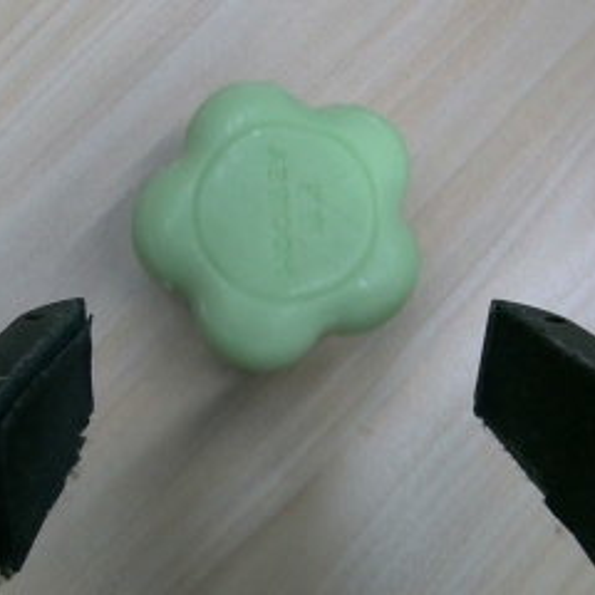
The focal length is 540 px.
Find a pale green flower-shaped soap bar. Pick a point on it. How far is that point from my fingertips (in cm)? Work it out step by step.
Where the fingertips would meet: at (286, 328), depth ~ 11.2 cm
Pale green flower-shaped soap bar: at (271, 234), depth ~ 11.2 cm
Ahead = object depth - fingertip depth = 11.2 - 11.2 = 0.0 cm
Right of the fingertips ~ -0.3 cm
Down from the fingertips ~ -2.0 cm
Distance = sqrt(ahead**2 + right**2 + down**2) = sqrt(0.0**2 + (-0.3)**2 + (-2.0)**2) = 2.0 cm
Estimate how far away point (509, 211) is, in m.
0.15
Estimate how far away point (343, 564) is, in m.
0.14
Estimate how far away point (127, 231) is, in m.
0.15
